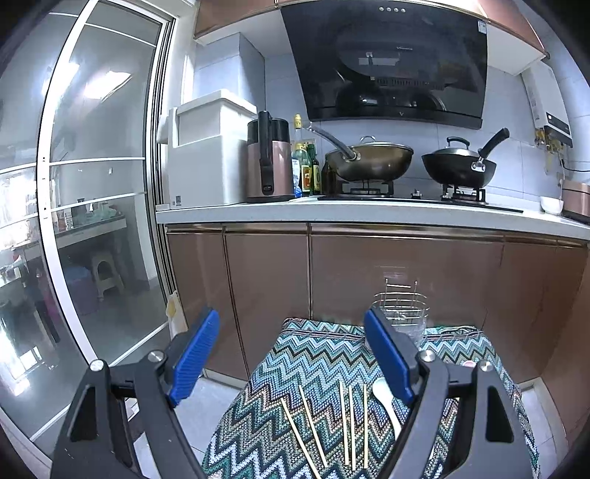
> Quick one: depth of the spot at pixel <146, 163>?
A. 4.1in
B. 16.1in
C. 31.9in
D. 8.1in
C.
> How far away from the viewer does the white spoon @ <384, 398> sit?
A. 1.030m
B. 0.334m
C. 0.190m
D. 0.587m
B.
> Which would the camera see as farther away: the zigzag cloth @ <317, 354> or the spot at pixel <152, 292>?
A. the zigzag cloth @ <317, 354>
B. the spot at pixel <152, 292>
B.
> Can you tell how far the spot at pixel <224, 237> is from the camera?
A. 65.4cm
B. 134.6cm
A.
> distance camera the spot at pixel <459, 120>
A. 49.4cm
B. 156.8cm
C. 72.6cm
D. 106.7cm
C.
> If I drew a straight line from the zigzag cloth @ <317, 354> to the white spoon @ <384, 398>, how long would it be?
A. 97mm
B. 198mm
B.
